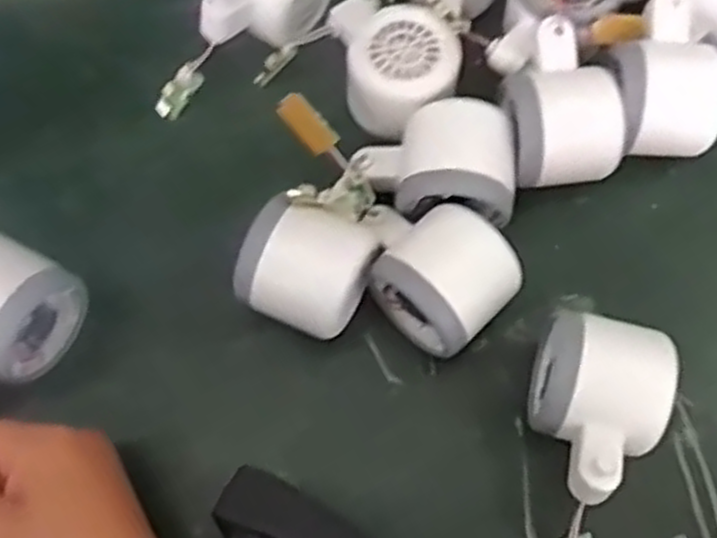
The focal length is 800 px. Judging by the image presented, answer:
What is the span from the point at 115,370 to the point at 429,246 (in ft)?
0.565

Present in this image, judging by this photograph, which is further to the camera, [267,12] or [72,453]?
[267,12]

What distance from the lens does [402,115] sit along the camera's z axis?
41.3cm

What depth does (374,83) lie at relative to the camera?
41.2 cm

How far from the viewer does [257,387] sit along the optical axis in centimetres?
39.7

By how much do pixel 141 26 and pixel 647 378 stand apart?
0.345m

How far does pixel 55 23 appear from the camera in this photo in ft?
1.585

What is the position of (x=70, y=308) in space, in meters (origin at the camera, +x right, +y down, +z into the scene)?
(-0.143, 0.020, 0.397)

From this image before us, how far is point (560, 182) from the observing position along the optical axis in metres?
0.421

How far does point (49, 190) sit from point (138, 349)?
4.25 inches

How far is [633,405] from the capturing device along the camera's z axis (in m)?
0.351

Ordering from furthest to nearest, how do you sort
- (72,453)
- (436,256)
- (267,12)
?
(267,12), (436,256), (72,453)

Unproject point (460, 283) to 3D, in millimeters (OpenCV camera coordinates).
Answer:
(48, 7, 377)

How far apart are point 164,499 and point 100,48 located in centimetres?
26.4

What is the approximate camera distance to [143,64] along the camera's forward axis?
466 mm

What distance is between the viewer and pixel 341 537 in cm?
32.9

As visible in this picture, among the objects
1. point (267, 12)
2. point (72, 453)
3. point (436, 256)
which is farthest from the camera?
point (267, 12)

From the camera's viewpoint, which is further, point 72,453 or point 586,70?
point 586,70

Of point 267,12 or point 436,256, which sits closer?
point 436,256

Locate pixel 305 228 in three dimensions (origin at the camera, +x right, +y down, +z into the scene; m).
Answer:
(-0.025, -0.019, 0.376)

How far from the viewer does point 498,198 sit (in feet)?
1.280

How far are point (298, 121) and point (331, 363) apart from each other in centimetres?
12.2

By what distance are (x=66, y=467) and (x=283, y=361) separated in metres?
0.116
